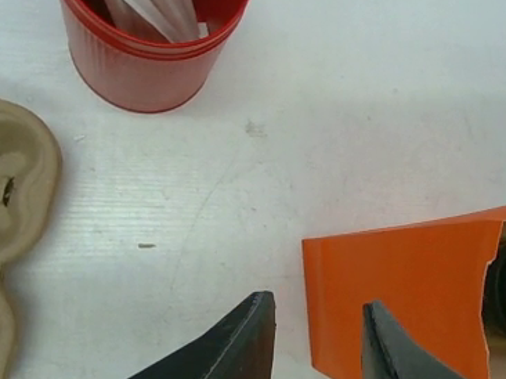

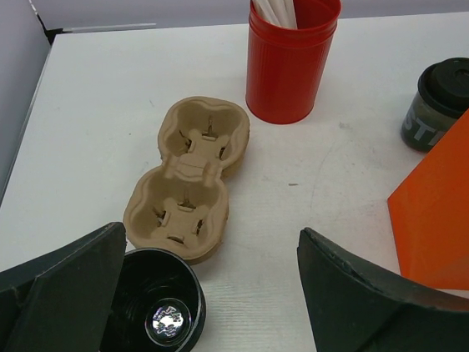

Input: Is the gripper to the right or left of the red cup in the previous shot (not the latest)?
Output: Right
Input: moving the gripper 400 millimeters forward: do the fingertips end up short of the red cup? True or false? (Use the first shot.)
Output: False
